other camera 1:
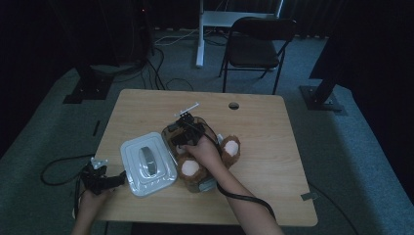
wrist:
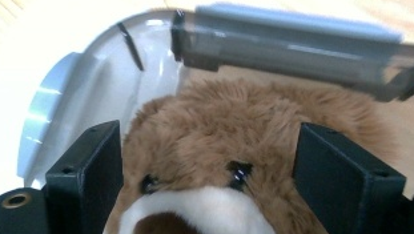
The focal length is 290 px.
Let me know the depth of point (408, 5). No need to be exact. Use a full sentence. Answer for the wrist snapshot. Point (408, 5) has a depth from the camera of 27 cm.
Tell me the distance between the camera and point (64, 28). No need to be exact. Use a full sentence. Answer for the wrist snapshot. The distance between the camera and point (64, 28) comes out to 27 cm.
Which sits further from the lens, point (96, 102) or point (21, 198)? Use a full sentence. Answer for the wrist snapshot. Between point (21, 198) and point (96, 102), the object deeper in the scene is point (96, 102).
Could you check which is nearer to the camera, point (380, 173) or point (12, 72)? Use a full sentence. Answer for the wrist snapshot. Between point (380, 173) and point (12, 72), the one more in the foreground is point (380, 173).
